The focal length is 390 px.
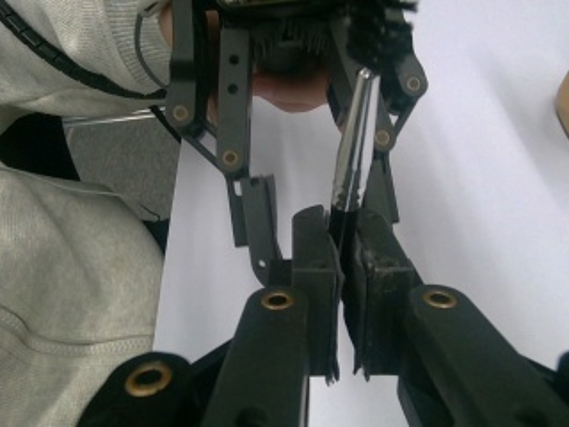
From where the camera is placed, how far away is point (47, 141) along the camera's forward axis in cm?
39.9

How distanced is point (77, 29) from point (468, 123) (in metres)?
0.268

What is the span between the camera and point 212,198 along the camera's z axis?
278mm

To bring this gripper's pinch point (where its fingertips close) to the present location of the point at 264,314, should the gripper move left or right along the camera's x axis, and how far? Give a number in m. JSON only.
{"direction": "left", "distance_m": 0.017}

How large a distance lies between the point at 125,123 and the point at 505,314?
1.430 metres

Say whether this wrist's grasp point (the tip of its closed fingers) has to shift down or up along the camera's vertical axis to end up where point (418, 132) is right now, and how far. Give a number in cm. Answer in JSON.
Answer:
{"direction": "up", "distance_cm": 6.8}

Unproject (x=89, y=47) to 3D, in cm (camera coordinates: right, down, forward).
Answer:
(-11.0, -9.4, 22.3)

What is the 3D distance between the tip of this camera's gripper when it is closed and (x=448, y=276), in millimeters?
146

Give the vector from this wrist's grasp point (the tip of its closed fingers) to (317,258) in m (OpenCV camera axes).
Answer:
(-0.007, 0.003, -0.030)

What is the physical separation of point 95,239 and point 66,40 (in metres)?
0.163

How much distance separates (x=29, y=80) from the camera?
272 millimetres

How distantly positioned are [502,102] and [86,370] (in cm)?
35.5

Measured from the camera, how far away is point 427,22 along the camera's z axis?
0.365 m

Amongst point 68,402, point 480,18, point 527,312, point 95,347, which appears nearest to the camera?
point 527,312

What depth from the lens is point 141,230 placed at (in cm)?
35.6

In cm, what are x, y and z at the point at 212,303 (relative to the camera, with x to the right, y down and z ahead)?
(-4.3, 5.4, 23.5)

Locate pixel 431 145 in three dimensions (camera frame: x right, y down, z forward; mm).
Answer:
(109, -51, 282)

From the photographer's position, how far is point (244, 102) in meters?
0.130

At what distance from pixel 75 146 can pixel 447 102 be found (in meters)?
1.368

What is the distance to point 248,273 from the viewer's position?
243mm

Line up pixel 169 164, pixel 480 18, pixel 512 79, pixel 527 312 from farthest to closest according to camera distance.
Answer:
1. pixel 169 164
2. pixel 480 18
3. pixel 512 79
4. pixel 527 312

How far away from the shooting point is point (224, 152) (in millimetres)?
131

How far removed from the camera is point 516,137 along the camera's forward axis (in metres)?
0.277

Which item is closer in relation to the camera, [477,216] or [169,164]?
[477,216]

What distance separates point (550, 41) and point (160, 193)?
108.3cm

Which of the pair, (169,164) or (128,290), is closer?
(128,290)
